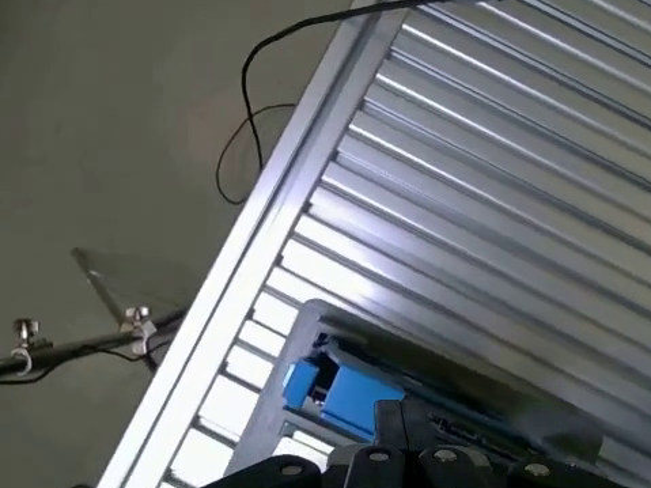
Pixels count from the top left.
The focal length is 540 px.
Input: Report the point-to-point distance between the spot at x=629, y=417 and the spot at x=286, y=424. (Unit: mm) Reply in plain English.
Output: They're about 225 mm apart.
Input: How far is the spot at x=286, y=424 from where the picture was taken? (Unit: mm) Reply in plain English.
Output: The depth is 328 mm.
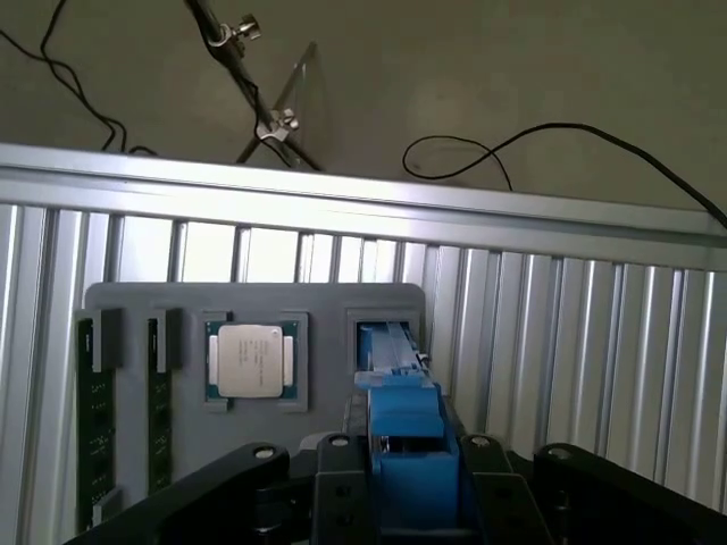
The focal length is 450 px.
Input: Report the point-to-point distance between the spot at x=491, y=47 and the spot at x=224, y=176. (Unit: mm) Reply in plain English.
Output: They're about 1082 mm apart.
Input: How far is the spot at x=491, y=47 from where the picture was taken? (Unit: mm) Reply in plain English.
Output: The depth is 1128 mm.
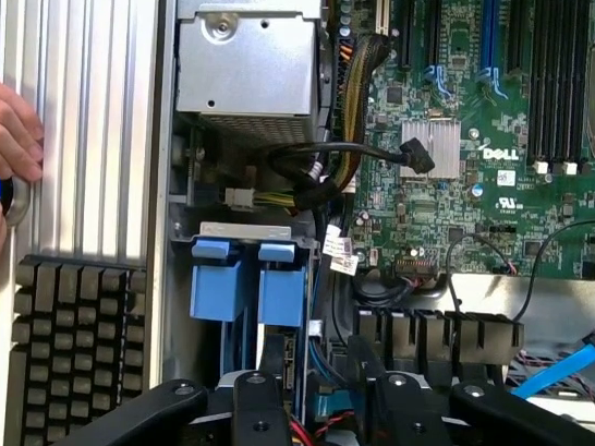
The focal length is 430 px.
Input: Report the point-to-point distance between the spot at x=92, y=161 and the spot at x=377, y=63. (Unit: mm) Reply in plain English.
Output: They're about 256 mm apart.
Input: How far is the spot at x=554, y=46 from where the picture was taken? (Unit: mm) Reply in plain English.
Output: The depth is 322 mm.
